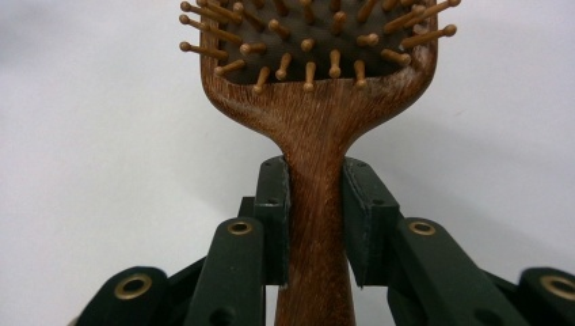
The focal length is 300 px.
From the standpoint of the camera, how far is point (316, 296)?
8.0 centimetres

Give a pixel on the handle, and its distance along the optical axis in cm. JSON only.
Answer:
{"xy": [315, 224], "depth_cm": 8.4}

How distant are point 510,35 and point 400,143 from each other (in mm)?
131

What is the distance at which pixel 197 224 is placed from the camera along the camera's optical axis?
0.173 metres

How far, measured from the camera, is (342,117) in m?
0.087

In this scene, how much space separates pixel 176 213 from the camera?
7.05 inches

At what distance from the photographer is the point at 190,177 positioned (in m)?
0.192

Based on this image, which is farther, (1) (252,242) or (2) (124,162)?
(2) (124,162)

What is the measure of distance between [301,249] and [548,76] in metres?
0.215

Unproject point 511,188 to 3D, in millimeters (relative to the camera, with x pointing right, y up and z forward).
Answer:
(120, -14, 157)

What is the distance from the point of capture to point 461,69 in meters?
0.207

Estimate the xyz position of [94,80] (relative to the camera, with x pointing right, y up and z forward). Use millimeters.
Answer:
(-173, 74, 263)

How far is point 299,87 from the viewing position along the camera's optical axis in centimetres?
8.8

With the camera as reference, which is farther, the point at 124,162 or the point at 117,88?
the point at 117,88

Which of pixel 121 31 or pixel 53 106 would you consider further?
pixel 121 31

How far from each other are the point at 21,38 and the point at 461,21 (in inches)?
17.43

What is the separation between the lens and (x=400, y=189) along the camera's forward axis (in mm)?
166

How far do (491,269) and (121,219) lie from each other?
0.671 feet
